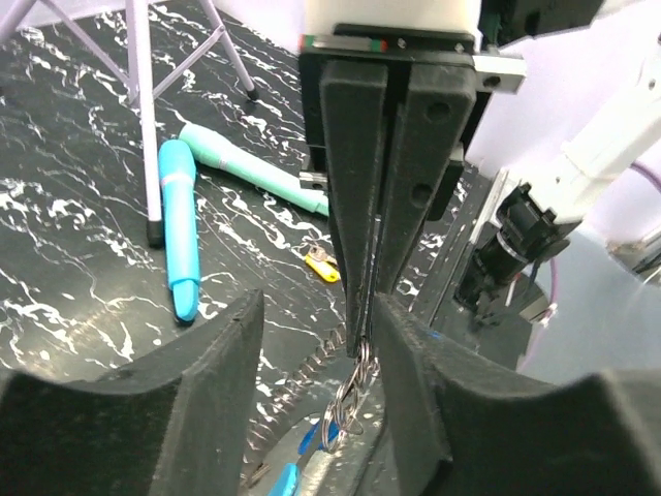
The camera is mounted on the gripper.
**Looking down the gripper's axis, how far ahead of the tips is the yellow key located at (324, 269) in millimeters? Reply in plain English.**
Looking down the gripper's axis, the fingertips are behind the yellow key located at (324, 269) by 221 millimeters.

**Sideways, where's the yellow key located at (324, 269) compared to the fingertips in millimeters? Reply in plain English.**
The off-center distance of the yellow key located at (324, 269) from the gripper centerline is 4 millimeters to the right.

